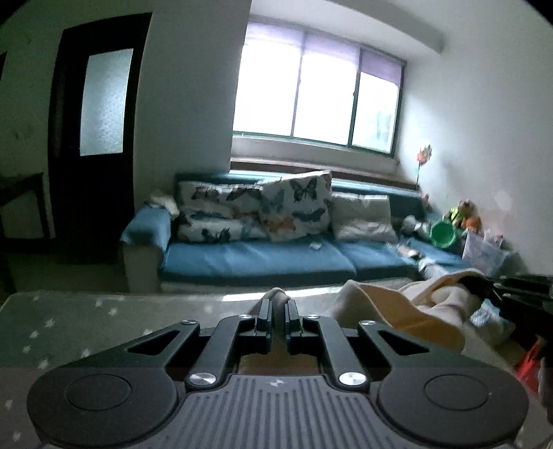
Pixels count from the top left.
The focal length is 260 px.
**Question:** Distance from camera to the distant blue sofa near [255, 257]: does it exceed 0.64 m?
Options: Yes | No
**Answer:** Yes

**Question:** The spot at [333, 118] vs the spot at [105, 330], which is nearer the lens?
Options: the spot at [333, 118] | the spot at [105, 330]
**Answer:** the spot at [105, 330]

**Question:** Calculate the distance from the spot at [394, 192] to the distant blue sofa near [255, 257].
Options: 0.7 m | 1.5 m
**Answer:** 1.5 m

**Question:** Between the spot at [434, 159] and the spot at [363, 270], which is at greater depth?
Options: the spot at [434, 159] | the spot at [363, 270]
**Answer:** the spot at [434, 159]

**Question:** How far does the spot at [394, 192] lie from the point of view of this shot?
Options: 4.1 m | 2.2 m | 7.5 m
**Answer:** 2.2 m

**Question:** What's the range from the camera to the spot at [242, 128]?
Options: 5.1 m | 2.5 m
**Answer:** 2.5 m

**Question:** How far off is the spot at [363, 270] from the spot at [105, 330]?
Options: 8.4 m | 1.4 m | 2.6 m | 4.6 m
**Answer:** 1.4 m

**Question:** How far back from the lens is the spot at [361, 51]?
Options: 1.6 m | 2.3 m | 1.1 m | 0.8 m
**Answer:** 2.3 m

